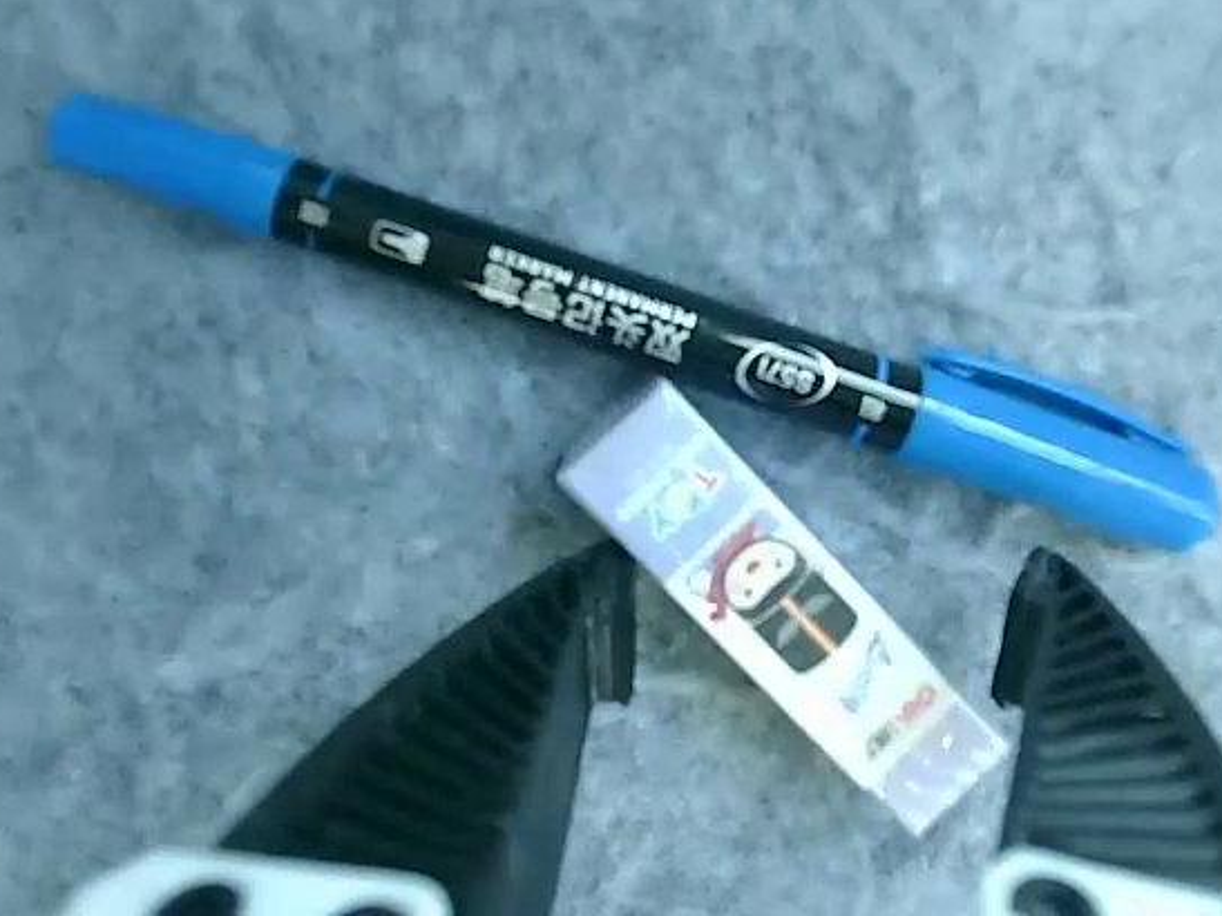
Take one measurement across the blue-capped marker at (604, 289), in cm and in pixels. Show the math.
Actual size ≈ 14.4 cm
Endpoints: (67, 100), (1218, 506)
Size in pixels = √((1218 - 67)² + (506 - 100)²) = 1221 px
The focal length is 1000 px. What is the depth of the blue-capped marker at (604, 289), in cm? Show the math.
Distance = focal length × actual size / size in pixels = 1000 × 14.4 / 1221 = 11.8 cm
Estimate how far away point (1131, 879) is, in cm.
7.5
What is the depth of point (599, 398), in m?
0.127
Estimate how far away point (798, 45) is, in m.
0.126
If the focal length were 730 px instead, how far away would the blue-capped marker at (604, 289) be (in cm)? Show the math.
Distance = focal length × actual size / size in pixels = 730 × 14.4 / 1221 = 8.6 cm
